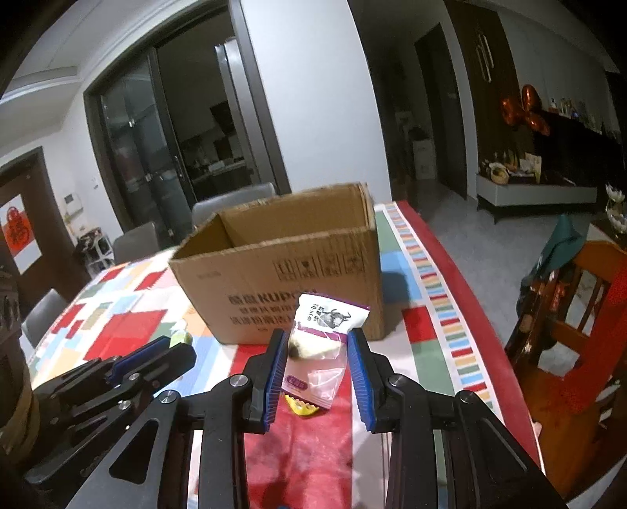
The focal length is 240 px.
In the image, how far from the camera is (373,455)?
16.5 cm

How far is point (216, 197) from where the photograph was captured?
0.785 metres

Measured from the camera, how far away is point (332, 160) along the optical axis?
50.84 inches

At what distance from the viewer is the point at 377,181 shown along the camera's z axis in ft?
4.409

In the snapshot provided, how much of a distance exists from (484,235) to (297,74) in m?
1.827

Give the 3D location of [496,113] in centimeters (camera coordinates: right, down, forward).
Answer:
(170.7, -149.0, 144.7)

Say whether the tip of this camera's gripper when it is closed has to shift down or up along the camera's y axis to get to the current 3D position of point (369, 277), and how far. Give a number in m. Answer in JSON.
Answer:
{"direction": "up", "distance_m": 0.029}

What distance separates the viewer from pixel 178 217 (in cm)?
166.3

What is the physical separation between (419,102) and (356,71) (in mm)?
2473

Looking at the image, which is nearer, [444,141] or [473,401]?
[473,401]

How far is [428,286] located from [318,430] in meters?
0.250

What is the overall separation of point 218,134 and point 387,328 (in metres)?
4.043

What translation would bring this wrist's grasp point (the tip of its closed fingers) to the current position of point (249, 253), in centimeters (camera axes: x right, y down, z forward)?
(-6.4, -5.1, 8.9)

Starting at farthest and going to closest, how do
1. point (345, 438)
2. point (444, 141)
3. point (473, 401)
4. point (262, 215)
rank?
point (444, 141)
point (262, 215)
point (345, 438)
point (473, 401)

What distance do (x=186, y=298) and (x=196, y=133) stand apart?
3727 millimetres

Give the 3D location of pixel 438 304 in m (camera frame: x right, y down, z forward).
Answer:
(0.166, 0.047, 0.300)

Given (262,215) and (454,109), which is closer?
(262,215)

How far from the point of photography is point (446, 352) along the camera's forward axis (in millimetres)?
236

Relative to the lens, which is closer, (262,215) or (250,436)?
(250,436)

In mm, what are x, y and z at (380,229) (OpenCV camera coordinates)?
(140, -89, 518)

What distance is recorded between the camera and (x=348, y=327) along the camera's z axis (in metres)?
0.127

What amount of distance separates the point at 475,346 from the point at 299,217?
0.960 ft

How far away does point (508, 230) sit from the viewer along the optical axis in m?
1.629

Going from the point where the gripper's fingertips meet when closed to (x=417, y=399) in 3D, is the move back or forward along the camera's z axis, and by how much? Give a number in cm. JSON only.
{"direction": "back", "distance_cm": 6.3}

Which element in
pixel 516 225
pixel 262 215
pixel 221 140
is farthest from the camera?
pixel 221 140

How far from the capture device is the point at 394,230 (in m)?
0.499

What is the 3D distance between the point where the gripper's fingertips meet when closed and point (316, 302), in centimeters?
2.0
